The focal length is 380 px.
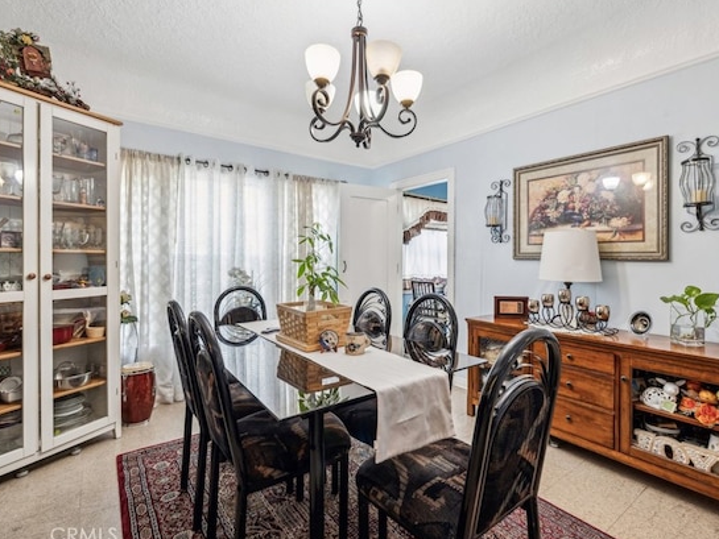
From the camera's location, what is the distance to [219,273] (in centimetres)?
348

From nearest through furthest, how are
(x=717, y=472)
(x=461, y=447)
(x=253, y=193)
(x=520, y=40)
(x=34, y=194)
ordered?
(x=461, y=447)
(x=717, y=472)
(x=34, y=194)
(x=520, y=40)
(x=253, y=193)

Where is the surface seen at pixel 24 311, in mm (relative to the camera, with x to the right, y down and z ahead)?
(-1871, 235, 2124)

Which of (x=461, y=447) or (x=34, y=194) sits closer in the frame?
(x=461, y=447)

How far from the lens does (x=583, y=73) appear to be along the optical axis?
8.72 feet

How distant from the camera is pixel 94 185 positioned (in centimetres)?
252

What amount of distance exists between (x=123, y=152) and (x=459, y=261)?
300cm

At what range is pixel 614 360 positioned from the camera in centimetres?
212

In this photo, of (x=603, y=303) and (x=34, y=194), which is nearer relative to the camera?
(x=34, y=194)

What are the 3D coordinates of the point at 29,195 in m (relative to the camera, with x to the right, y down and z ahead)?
(-1.84, -0.41, 2.12)

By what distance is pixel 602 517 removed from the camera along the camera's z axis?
71.6 inches

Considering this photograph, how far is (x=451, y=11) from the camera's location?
2282 millimetres

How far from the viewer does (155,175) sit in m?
3.13

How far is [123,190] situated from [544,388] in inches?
125

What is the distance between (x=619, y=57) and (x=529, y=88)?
2.00ft

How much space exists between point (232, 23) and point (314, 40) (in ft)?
1.75

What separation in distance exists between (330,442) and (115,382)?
185 cm

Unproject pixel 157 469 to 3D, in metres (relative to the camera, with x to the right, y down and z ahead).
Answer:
(-1.15, 1.15, 2.18)

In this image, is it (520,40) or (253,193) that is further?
(253,193)

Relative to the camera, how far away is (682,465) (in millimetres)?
1887

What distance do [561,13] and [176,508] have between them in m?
3.48

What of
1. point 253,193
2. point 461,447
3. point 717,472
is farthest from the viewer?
point 253,193

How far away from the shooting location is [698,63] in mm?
2182
